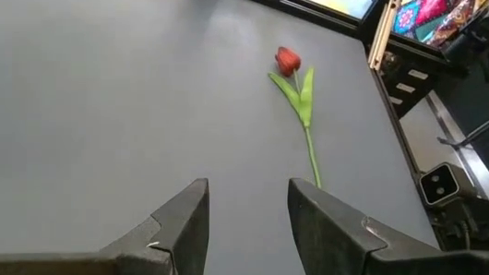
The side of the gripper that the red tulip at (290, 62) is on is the right.
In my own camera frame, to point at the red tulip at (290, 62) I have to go up.
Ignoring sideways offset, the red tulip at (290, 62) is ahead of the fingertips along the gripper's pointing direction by 0.388 meters.
